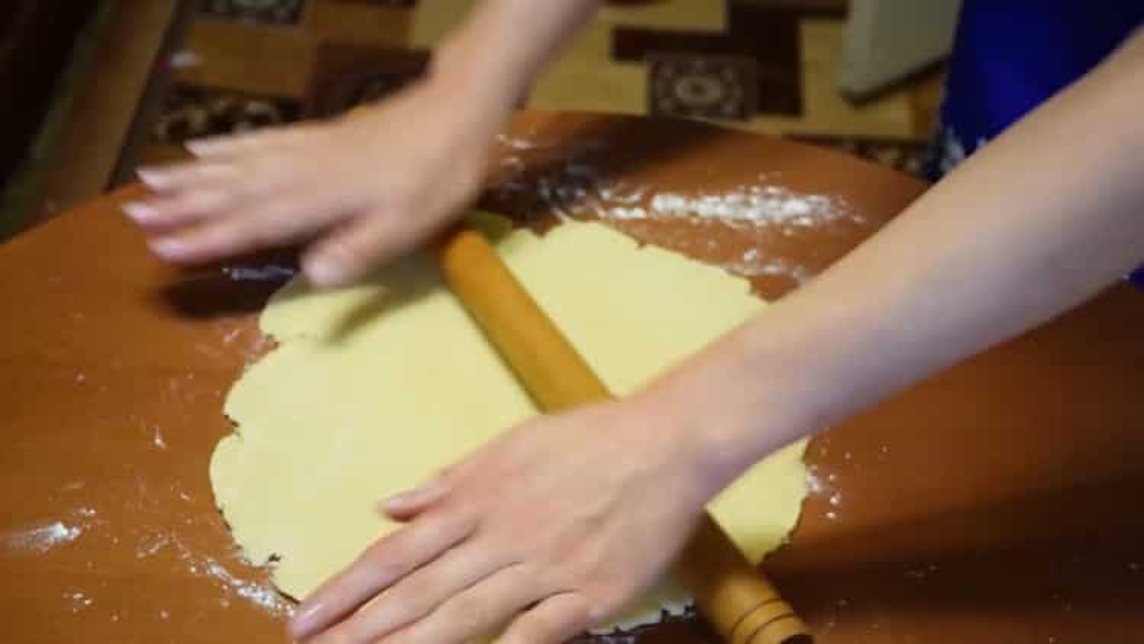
closer to camera: pixel x=392, y=223 or pixel x=1083, y=144?
pixel x=1083, y=144
Tell me how far it is between the rolled flat dough near x=458, y=397 and pixel x=1083, y=144. Report lengths in inches. Leave out the unit.
13.4
What distance separates the rolled flat dough near x=458, y=397 from the camera (inches)? Leave out the unit.
39.7
Where along the depth axis is pixel x=1105, y=260, counting from the camera (inches)? Leave out the unit.
32.7
Please compute the straight-line distance between pixel x=392, y=223 and pixel x=1070, y=396. Report lengths in inches. Leave out the unit.
13.8
Please verify whether the lens is less than 20 in from pixel x=1070, y=396. Answer yes or no.
no
